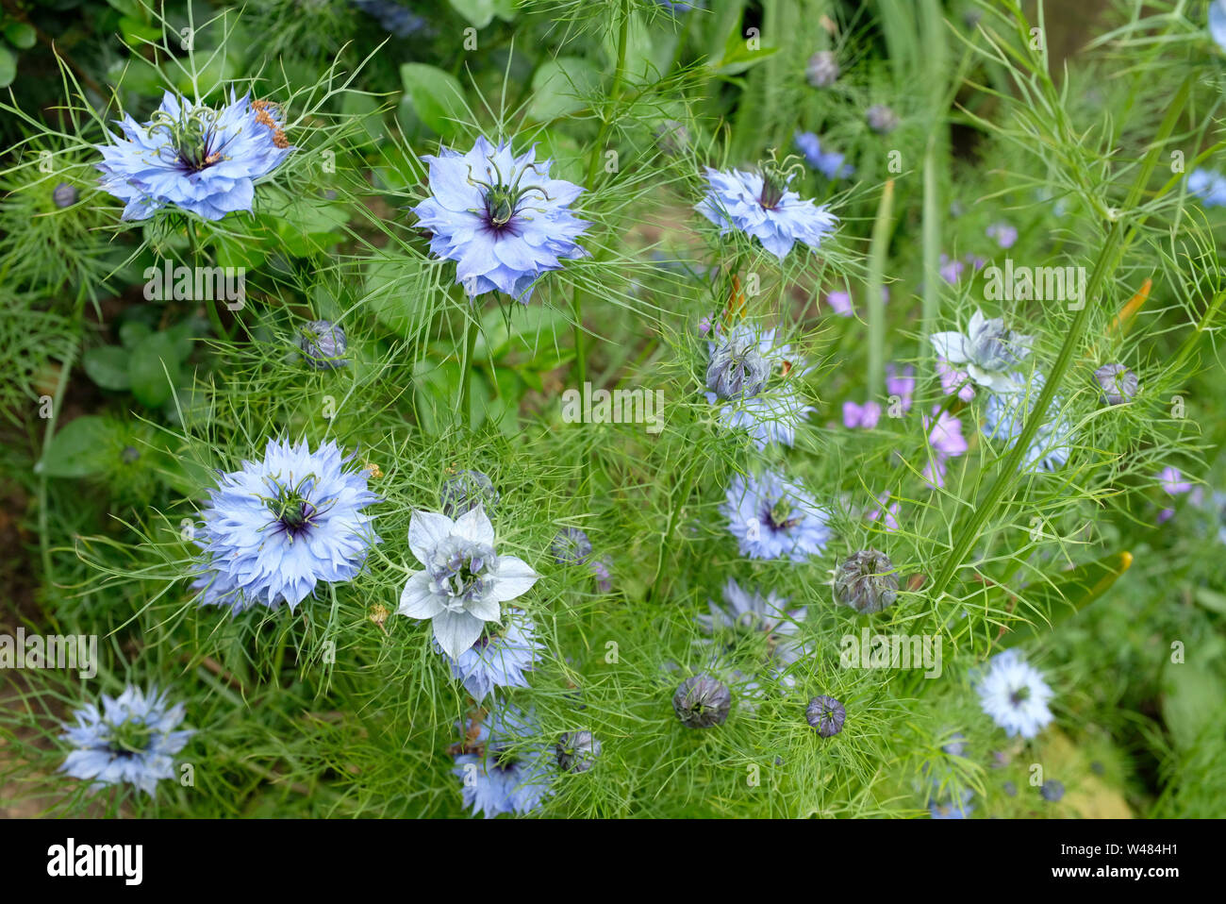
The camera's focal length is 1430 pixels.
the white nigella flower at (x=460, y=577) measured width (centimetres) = 3.2
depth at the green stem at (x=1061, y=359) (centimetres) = 32.8
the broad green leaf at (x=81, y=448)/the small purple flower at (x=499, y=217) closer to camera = small purple flower
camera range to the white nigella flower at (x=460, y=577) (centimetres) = 33.7
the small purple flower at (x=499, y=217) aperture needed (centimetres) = 4.4
